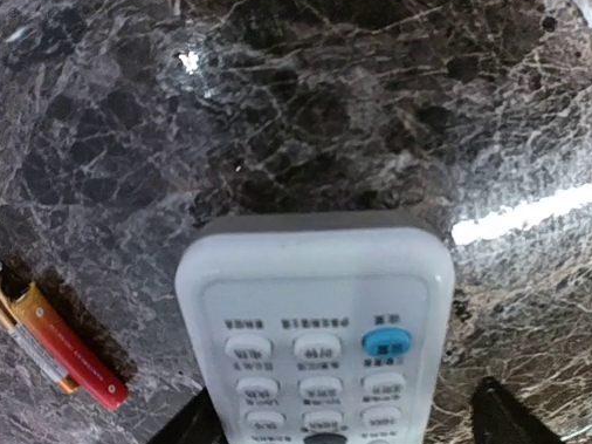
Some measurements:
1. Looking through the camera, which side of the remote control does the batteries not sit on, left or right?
right
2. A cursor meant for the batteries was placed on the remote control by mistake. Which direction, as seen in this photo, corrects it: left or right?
left
